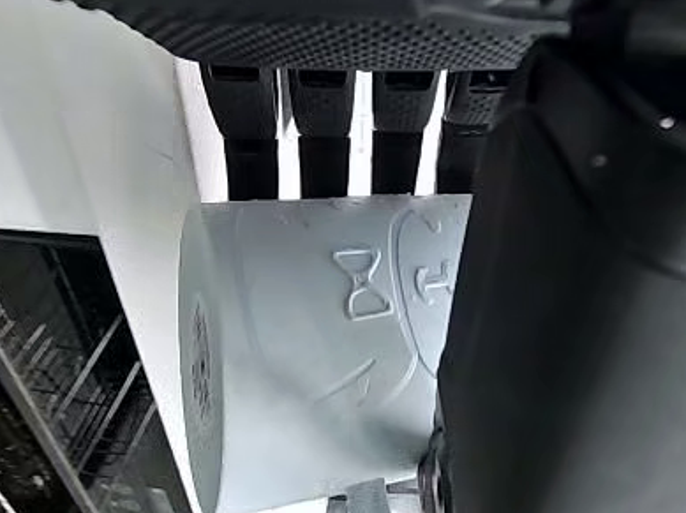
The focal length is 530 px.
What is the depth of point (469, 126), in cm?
12.9
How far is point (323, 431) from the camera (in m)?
0.102
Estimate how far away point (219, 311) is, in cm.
10.4
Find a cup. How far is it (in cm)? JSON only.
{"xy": [307, 364], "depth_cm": 10.2}
